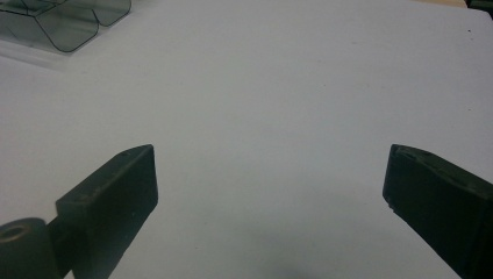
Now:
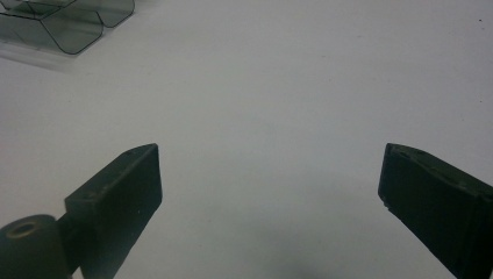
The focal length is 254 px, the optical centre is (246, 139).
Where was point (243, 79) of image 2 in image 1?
[240, 82]
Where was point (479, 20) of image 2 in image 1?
[470, 29]
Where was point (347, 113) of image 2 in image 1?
[342, 117]
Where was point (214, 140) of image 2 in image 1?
[210, 142]
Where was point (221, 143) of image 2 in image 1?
[217, 145]
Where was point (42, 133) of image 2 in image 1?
[34, 131]
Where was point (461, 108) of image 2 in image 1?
[453, 115]
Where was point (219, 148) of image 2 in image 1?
[215, 150]
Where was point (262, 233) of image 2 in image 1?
[257, 236]
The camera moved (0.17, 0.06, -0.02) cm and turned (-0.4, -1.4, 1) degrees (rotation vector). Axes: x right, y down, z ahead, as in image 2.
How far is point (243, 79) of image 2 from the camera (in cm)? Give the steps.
In image 1: (240, 82)
Lens distortion: small
Without the rotation = (240, 82) rotated by (0.4, 1.4, -1) degrees = (245, 80)
Disparity in x = 245 - 243 = 2 px, too small to triangulate
Depth by eye ~ 23.1 cm
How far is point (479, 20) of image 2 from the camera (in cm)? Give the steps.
In image 1: (470, 29)
Lens distortion: small
Without the rotation = (470, 29) rotated by (0.4, 1.4, -1) degrees = (480, 20)
Disparity in x = 480 - 479 = 1 px, too small to triangulate
Depth by eye ~ 26.0 cm
